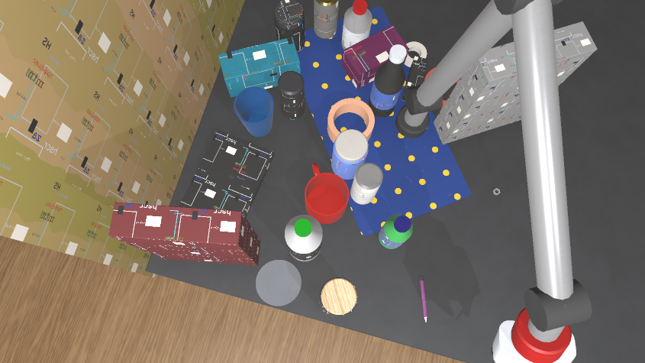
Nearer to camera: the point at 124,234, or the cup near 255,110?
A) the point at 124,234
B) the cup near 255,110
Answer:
A) the point at 124,234
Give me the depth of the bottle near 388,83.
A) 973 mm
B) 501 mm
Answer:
A) 973 mm
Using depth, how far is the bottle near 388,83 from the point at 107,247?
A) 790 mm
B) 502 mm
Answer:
A) 790 mm
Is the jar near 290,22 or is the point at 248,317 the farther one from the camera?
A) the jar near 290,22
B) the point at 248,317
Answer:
B) the point at 248,317
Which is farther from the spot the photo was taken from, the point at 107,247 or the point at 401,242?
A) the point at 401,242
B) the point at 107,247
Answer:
B) the point at 107,247
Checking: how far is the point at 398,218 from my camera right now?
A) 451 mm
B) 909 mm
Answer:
B) 909 mm
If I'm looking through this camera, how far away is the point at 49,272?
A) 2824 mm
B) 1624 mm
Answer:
B) 1624 mm
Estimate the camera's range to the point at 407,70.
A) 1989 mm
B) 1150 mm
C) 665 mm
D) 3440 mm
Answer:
B) 1150 mm
